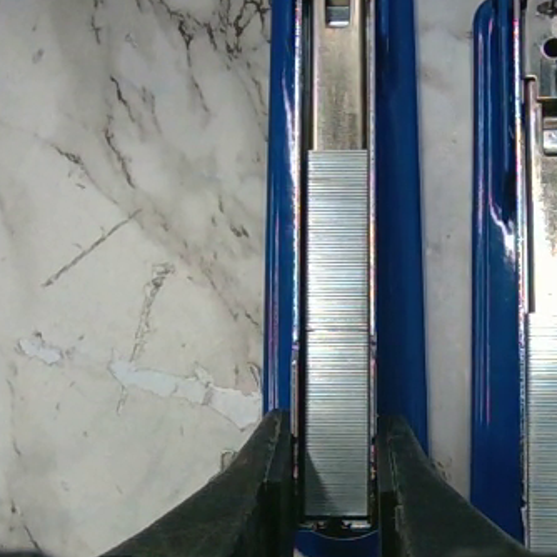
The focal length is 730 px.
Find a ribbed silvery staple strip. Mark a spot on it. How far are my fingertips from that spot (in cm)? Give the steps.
Where the fingertips would meet: pixel (343, 428), depth ≈ 14.9 cm
Ribbed silvery staple strip: pixel (337, 169), depth ≈ 13.6 cm
Ahead = object depth − fingertip depth = 13.6 − 14.9 = -1.3 cm
Right of the fingertips ≈ -0.1 cm
Down from the fingertips ≈ -5.0 cm
Straight-line distance = √(ahead² + right² + down²) = √((-1.3)² + (-0.1)² + (-5.0)²) = 5.2 cm
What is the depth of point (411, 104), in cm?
16.3
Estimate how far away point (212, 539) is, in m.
0.082
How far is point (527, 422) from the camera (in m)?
0.127
